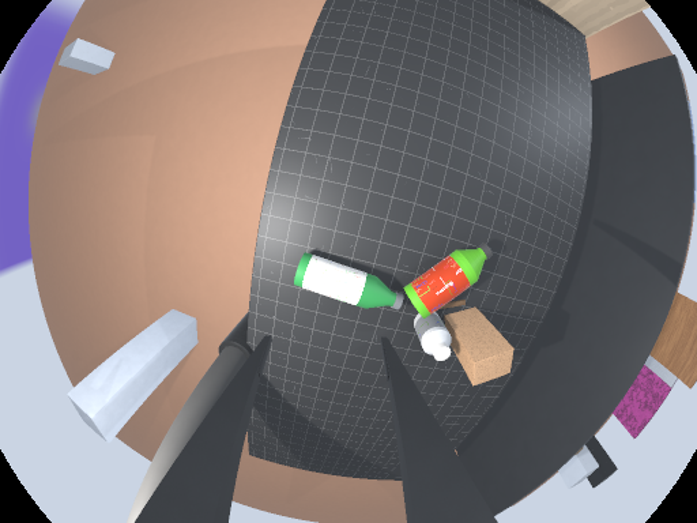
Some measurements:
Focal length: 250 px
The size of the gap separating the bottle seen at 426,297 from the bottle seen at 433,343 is 10 millimetres.
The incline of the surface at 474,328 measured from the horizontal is 90°.
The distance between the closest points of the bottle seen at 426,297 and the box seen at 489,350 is 49 millimetres.
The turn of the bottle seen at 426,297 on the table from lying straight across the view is 37°.
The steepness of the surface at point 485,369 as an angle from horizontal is 0°.
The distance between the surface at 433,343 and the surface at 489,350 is 97 millimetres.
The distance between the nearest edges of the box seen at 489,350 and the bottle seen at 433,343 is 11 millimetres.
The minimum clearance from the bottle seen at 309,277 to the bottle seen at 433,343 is 57 millimetres.
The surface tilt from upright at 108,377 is 0°.
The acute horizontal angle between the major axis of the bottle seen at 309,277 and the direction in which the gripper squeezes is 19°.
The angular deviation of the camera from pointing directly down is 16°.
